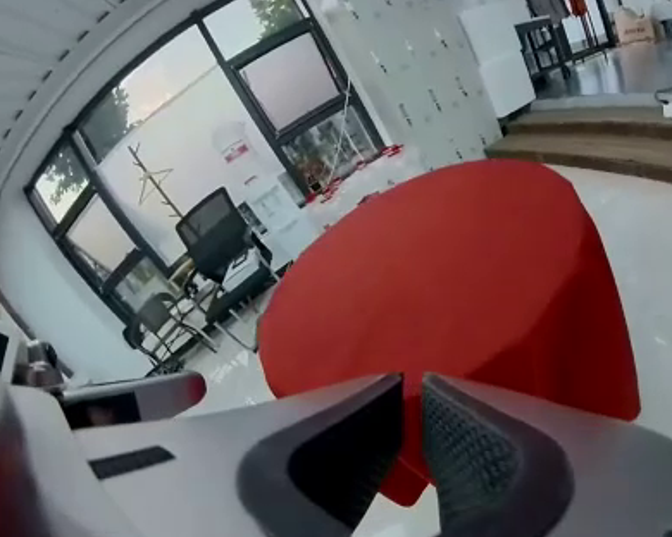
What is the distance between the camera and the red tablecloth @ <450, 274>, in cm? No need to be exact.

23 centimeters

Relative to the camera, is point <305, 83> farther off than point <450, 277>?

yes

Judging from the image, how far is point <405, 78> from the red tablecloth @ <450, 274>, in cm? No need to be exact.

200 centimeters

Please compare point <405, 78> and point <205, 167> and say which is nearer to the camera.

point <405, 78>

